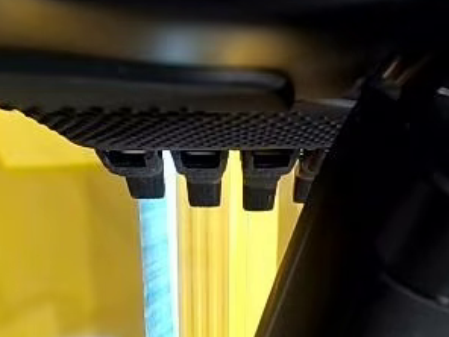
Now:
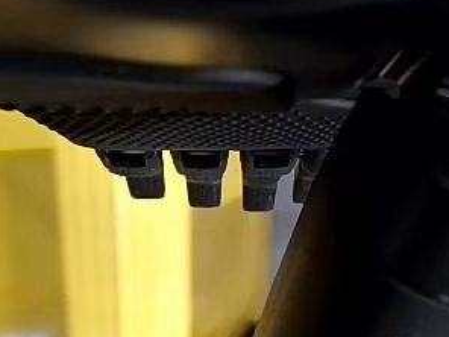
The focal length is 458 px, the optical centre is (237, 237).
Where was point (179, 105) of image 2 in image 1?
on the gripper
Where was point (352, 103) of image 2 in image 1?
on the gripper
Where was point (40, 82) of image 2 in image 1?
on the gripper
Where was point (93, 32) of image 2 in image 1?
on the gripper
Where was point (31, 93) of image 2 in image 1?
on the gripper
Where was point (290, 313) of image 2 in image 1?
on the gripper
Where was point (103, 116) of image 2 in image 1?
on the gripper
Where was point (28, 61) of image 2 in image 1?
on the gripper
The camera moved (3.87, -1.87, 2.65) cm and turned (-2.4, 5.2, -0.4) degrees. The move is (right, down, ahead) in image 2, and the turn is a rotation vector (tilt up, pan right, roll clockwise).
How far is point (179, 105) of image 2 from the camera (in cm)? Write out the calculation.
In image 1: it moves with the camera, so can't triangulate
Estimated depth ≈ 6.7 cm
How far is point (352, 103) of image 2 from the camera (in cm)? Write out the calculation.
In image 1: it moves with the camera, so can't triangulate
Estimated depth ≈ 6.1 cm
